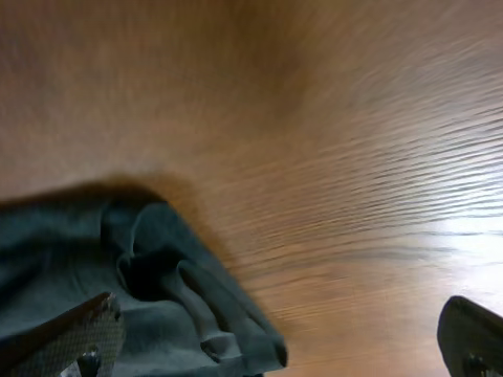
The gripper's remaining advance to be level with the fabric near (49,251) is 2.6 inches.
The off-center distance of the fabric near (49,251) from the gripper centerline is 4.5 inches left.
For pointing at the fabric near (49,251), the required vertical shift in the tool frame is down.
